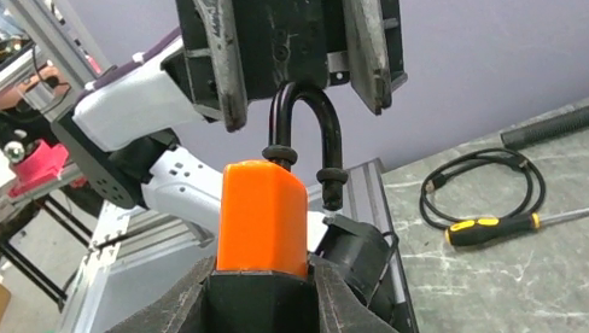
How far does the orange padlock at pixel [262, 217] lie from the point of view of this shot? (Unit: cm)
11.6
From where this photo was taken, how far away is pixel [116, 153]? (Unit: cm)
53.0
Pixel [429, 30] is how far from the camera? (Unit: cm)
70.1
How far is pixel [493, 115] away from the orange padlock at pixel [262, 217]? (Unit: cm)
72.8
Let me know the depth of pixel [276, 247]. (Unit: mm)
114
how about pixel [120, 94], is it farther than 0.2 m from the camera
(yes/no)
Yes
